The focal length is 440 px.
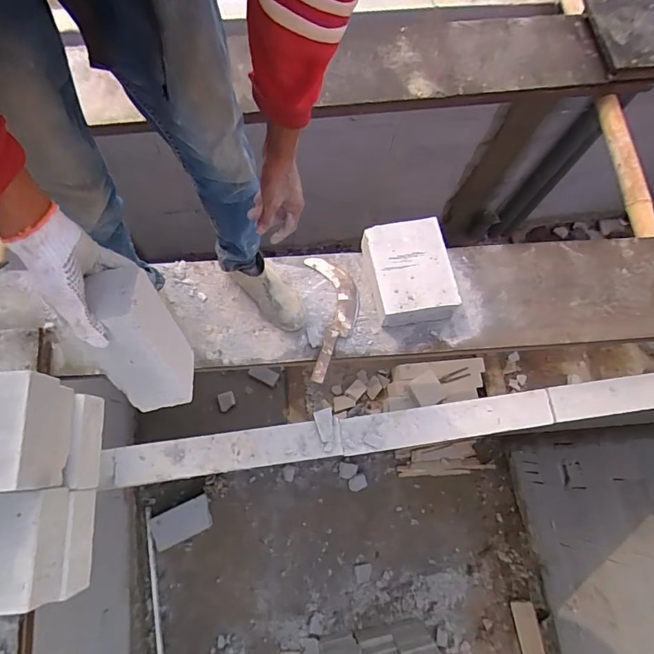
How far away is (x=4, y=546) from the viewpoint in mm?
760

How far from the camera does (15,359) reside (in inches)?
40.73

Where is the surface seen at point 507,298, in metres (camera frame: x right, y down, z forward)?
(0.494, -0.078, 1.196)

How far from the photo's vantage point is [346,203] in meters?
2.54

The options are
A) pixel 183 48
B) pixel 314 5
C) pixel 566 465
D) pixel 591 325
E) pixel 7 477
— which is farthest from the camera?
pixel 566 465

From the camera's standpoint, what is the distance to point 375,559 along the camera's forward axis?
261.8cm

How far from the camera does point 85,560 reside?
902mm

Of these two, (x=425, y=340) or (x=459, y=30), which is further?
(x=459, y=30)

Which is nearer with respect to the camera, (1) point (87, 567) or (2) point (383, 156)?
(1) point (87, 567)

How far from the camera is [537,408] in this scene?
1.19 meters

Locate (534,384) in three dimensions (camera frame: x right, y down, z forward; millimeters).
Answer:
(1274, 354, 2686)

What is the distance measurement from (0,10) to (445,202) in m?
2.47

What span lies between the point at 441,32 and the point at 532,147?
1180 millimetres

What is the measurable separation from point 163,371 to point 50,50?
1.331 ft

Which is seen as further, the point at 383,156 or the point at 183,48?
the point at 383,156

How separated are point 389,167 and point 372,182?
0.410 ft

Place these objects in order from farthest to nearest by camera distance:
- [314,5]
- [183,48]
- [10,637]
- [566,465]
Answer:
1. [566,465]
2. [10,637]
3. [183,48]
4. [314,5]

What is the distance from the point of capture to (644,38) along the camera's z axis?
4.301 feet

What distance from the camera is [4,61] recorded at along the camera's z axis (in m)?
0.46

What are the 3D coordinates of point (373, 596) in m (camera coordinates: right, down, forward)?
(0.271, 1.567, 2.543)

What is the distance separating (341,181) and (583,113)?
126.8 centimetres

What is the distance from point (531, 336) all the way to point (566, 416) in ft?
0.77

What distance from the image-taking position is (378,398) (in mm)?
2784
